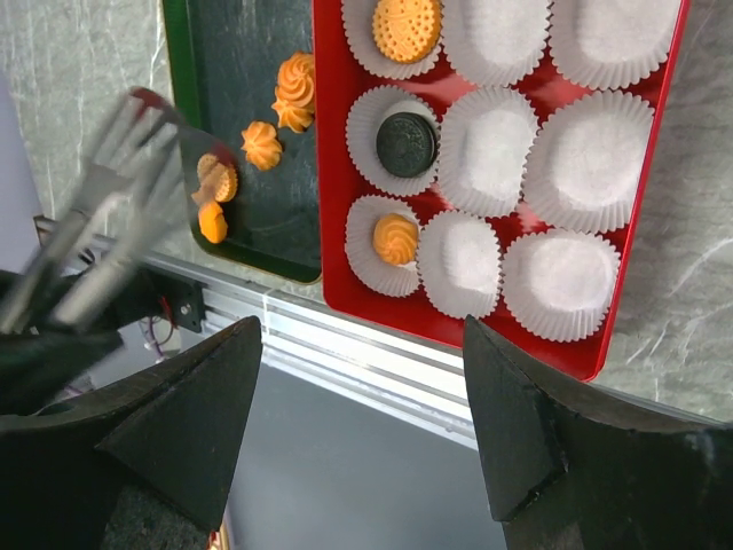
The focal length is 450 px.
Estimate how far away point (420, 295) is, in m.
0.355
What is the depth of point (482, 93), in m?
0.277
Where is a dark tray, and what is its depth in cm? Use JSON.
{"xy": [227, 45], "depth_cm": 39.8}
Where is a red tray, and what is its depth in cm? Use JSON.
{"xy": [341, 79], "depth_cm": 31.2}
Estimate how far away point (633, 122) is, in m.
0.256
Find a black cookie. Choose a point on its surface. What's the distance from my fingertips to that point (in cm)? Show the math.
Where the fingertips would meet: at (359, 328), depth: about 14.9 cm
Black cookie: at (406, 136), depth: about 32.0 cm
Forward = object depth - fingertip depth = 32.0 - 14.9 = 17.1 cm
Right of the fingertips: about 2.7 cm
Down from the fingertips: about -11.5 cm
Distance = sqrt(forward^2 + right^2 + down^2) = sqrt(17.1^2 + 2.7^2 + (-11.5)^2) = 20.8 cm
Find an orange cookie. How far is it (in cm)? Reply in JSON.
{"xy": [406, 25], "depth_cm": 29.7}
